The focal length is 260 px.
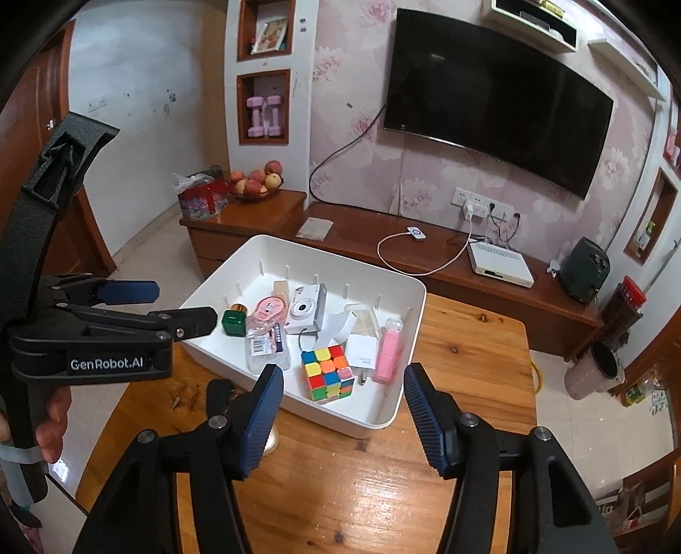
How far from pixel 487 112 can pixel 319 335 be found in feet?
3.572

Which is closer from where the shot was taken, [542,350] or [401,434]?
[401,434]

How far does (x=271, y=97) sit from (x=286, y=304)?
1.101m

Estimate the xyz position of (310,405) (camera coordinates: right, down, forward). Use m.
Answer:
(-0.035, 0.105, 0.250)

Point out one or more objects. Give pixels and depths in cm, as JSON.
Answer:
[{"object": "wall-mounted television", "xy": [498, 102], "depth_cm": 69.7}]

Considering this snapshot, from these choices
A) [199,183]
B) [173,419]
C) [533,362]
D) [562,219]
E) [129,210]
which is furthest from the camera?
[129,210]

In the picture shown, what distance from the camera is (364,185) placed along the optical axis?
3.984 ft

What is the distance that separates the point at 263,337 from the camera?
35.5 cm

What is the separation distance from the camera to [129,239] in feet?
4.955

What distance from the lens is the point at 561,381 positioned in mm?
1046

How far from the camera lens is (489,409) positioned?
334 millimetres

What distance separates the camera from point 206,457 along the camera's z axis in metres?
0.058

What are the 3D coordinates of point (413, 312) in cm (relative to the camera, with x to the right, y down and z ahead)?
(10.5, 1.8, 39.4)

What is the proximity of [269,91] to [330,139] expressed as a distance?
407 millimetres

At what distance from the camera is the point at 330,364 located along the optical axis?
1.034 ft

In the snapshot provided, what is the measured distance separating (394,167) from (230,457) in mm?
1271

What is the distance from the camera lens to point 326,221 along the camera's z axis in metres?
1.200

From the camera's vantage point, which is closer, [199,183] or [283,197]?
[199,183]
